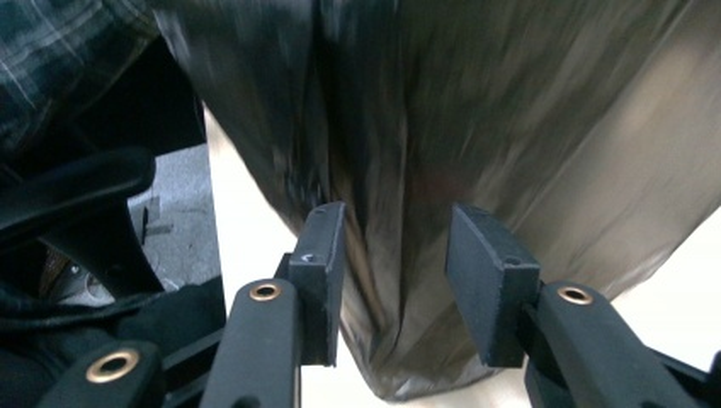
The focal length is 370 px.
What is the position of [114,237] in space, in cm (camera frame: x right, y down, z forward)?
(-30.7, 4.2, 46.0)

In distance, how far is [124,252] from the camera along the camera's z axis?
48.1cm

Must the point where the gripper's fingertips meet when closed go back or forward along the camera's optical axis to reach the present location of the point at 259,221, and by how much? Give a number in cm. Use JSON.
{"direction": "forward", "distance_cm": 19.8}

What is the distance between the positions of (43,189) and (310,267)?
0.489m

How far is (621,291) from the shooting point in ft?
0.672

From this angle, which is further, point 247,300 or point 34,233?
point 34,233

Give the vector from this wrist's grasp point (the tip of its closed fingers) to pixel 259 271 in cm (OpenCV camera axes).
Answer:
(-8.4, 4.4, 16.2)

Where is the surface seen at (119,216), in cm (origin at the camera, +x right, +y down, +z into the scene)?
(-29.8, 1.6, 45.5)

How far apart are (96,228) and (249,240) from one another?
10.38 inches

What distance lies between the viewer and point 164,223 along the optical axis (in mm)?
1402

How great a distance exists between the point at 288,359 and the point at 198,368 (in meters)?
0.023

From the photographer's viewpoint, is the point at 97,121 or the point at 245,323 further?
the point at 97,121

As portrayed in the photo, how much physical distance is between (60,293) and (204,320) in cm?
123.1

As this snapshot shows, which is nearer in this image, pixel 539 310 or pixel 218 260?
pixel 539 310

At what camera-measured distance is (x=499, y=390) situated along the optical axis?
0.194m

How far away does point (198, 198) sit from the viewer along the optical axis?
1.465 metres

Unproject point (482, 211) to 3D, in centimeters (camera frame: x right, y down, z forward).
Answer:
(3.1, 0.2, 9.4)

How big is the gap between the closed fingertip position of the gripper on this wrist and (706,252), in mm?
225

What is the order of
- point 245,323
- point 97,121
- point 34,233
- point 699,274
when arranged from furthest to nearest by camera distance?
point 97,121 → point 34,233 → point 699,274 → point 245,323

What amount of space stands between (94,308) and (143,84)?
0.963m

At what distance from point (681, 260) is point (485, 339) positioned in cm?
21.7

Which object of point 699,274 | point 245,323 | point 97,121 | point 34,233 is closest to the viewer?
point 245,323

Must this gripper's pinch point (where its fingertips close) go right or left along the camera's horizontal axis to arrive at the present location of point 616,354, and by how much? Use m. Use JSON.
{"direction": "right", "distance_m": 0.029}

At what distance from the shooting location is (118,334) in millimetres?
369

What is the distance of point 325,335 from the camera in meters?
0.075

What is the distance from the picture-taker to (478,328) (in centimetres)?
8.1

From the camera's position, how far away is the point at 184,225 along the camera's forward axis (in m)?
1.376
